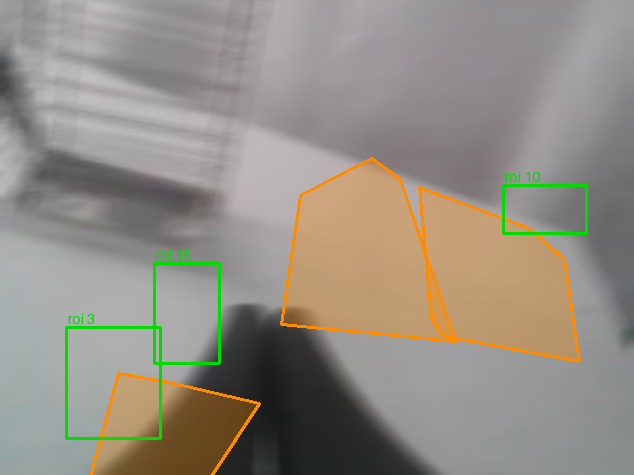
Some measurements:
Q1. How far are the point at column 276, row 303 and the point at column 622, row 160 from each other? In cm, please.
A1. The point at column 276, row 303 and the point at column 622, row 160 are 47.4 centimeters apart.

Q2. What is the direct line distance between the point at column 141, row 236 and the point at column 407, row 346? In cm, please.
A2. The point at column 141, row 236 and the point at column 407, row 346 are 19.8 centimeters apart.

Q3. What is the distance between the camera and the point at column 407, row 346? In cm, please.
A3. The point at column 407, row 346 sits 44.9 centimeters from the camera.

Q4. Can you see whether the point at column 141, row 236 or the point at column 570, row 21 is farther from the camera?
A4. Of the point at column 141, row 236 and the point at column 570, row 21, the one sitting further away is the point at column 570, row 21.

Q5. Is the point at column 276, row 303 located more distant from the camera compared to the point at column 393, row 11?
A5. No.

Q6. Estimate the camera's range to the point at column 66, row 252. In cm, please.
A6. As far as I can tell, the point at column 66, row 252 is 44.4 centimeters from the camera.

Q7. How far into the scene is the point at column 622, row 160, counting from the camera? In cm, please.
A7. The distance from the camera to the point at column 622, row 160 is 74.4 centimeters.

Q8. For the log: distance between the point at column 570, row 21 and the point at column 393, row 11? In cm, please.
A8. The estimated distance from the point at column 393, row 11 to the point at column 570, row 21 is 17.7 centimeters.

